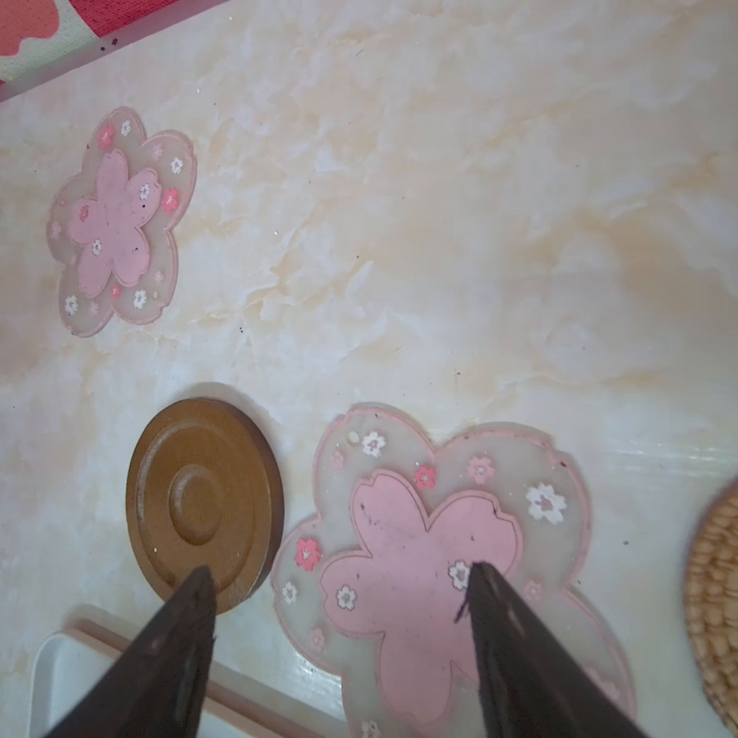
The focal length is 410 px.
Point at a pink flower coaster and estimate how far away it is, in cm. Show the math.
Position in the image: (422, 511)
Edges: (272, 585), (585, 551)
Size in the image = √((585 − 272)² + (585 − 551)²) = 315 px
Physical size ≈ 14.7 cm
Distance from the camera = focal length × physical size ÷ size in the image = 410 × 14.7 ÷ 315 = 19.1 cm
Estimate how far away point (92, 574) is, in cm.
27.9
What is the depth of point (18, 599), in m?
0.314
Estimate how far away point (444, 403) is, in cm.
18.5
